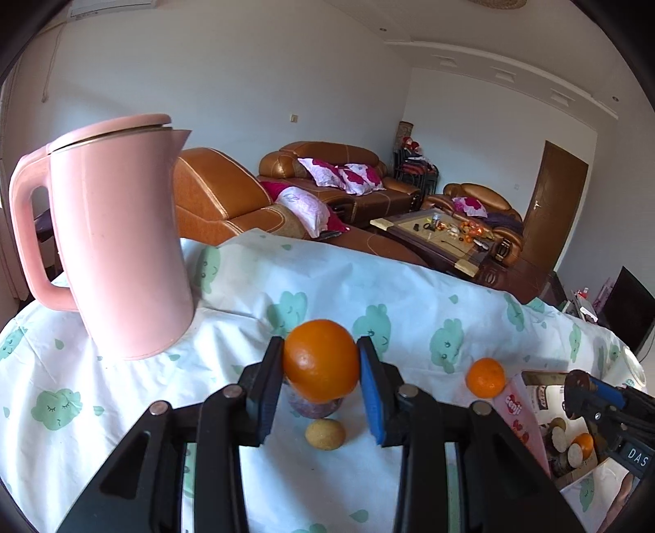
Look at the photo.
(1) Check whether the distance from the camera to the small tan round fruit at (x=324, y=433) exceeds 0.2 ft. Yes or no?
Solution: Yes
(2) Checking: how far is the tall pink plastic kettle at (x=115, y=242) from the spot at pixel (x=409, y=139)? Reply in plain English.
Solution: A straight line from the tall pink plastic kettle at (x=115, y=242) to the spot at pixel (x=409, y=139) would be 14.6 ft long.
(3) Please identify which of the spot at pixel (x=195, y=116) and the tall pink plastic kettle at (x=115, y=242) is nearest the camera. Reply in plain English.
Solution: Of the spot at pixel (x=195, y=116) and the tall pink plastic kettle at (x=115, y=242), the camera is closer to the tall pink plastic kettle at (x=115, y=242).
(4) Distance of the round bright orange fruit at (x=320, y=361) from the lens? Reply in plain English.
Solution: The range from the camera to the round bright orange fruit at (x=320, y=361) is 0.3 ft.
